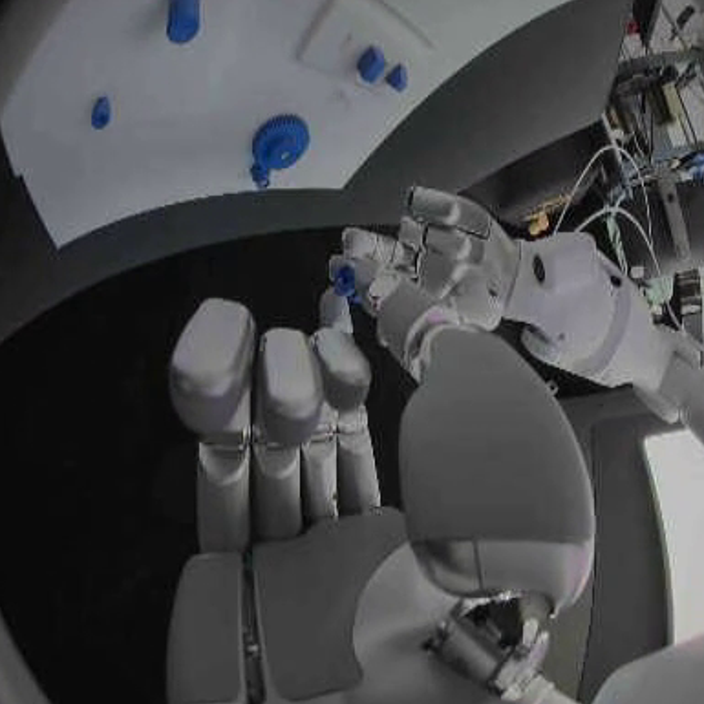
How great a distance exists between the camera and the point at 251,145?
0.212 meters

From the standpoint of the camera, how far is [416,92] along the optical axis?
0.219 meters

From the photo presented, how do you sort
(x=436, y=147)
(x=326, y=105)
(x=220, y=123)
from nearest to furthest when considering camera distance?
(x=220, y=123)
(x=326, y=105)
(x=436, y=147)

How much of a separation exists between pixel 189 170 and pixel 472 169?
1.860 feet

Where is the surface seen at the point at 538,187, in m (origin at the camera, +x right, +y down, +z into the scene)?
(0.938, -0.702, 0.939)

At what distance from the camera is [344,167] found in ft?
1.092

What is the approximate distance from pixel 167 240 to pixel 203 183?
0.334 feet

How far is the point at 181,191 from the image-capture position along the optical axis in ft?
0.698

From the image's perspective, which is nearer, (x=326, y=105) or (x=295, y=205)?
(x=326, y=105)

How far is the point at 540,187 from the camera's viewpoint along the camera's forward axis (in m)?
0.931

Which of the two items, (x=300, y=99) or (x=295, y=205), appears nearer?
(x=300, y=99)

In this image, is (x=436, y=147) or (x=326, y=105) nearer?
(x=326, y=105)

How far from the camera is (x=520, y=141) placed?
1.247 feet

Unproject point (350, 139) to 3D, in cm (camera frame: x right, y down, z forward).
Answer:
(-0.7, -21.7, 27.4)

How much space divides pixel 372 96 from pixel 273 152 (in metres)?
0.114

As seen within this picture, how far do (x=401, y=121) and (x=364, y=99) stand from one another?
0.082 m

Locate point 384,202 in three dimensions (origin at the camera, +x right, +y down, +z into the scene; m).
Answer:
(0.071, -0.276, 0.526)

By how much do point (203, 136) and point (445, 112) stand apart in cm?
29.9

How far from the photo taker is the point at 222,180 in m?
0.237

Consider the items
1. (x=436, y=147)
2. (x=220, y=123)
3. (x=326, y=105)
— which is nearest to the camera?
(x=220, y=123)

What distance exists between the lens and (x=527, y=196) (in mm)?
1002

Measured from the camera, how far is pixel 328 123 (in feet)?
0.760

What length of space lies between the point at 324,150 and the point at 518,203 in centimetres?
128.6
